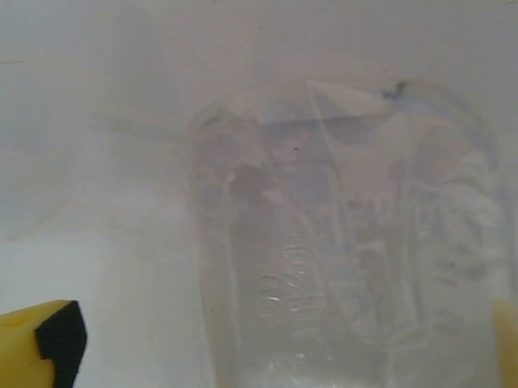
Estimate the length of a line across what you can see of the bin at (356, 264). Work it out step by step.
Actual span ≈ 11.6 cm
Opposite edges: (199, 275), (513, 233)
Apparent span = √((513 - 199)² + (275 - 233)²) = 317 px
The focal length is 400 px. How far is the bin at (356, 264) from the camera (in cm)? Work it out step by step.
Distance from the camera = focal length × actual span / apparent span = 400 × 11.6 / 317 = 14.6 cm
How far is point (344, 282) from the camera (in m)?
0.14
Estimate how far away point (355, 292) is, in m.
0.14
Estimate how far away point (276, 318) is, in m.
0.14
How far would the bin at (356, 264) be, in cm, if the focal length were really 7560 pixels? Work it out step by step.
Distance from the camera = focal length × actual span / apparent span = 7560 × 11.6 / 317 = 276.6 cm
